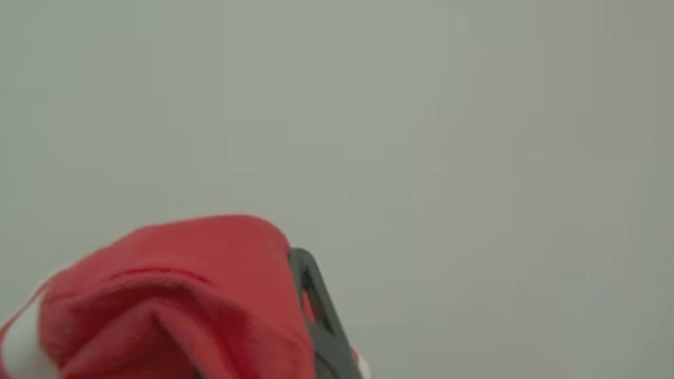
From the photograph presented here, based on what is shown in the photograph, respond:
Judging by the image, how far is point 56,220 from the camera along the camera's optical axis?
342 millimetres

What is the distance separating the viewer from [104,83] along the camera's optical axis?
0.343 meters

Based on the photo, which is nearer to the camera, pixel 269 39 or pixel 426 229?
pixel 269 39

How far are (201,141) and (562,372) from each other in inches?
20.86

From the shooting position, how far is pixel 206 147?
1.240 feet

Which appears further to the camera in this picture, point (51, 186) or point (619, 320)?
point (619, 320)

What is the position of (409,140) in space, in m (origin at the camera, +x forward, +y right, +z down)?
(0.443, 0.066, -0.046)

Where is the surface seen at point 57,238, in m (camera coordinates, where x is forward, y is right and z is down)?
(0.344, -0.230, 0.039)

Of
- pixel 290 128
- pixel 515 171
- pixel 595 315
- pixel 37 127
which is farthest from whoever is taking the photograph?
pixel 595 315

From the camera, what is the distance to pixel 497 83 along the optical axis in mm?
465

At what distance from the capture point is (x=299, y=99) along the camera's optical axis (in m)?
0.400

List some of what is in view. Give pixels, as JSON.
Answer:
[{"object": "clothing", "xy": [175, 329]}]

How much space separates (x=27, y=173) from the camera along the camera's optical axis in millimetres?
330

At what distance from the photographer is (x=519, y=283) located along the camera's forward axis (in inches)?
20.59

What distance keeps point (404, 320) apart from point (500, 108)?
234 millimetres

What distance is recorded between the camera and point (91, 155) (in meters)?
0.346

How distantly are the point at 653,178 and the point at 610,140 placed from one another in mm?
87

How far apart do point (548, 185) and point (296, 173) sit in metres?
0.277
